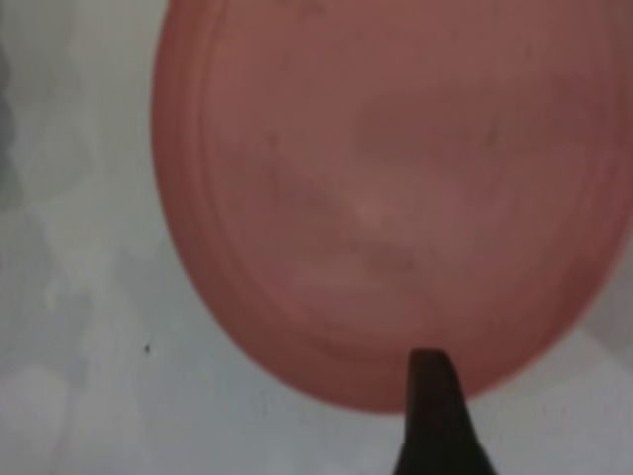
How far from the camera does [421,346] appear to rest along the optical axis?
0.22 metres

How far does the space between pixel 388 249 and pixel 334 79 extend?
0.07 m

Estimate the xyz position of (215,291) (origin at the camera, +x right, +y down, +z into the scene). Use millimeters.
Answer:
(-44, 22, 276)

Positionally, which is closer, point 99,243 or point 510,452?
point 510,452

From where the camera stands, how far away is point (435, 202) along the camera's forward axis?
0.695 feet

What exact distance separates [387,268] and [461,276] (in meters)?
0.03

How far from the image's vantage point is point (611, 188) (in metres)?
0.18

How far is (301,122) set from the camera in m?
0.25

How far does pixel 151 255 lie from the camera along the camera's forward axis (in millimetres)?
316

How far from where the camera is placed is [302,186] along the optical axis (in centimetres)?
24.8

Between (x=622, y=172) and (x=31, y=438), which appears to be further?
(x=31, y=438)

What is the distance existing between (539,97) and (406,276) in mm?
75

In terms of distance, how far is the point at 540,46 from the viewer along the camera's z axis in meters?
0.19

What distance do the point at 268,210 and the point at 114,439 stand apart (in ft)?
0.61

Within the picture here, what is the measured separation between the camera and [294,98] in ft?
0.81

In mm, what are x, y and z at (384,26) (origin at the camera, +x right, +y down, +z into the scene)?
(26, -78, 219)

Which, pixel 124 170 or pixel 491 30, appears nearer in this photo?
pixel 491 30

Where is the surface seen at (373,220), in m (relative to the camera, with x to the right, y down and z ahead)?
(0.024, -0.009, 0.228)

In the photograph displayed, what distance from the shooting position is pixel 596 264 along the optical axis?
18.1cm

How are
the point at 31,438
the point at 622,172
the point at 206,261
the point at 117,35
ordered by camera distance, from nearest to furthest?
1. the point at 622,172
2. the point at 206,261
3. the point at 117,35
4. the point at 31,438

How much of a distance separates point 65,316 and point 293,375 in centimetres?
19.2

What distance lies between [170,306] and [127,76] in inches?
4.79

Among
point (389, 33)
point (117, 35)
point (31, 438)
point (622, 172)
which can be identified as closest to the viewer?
point (622, 172)
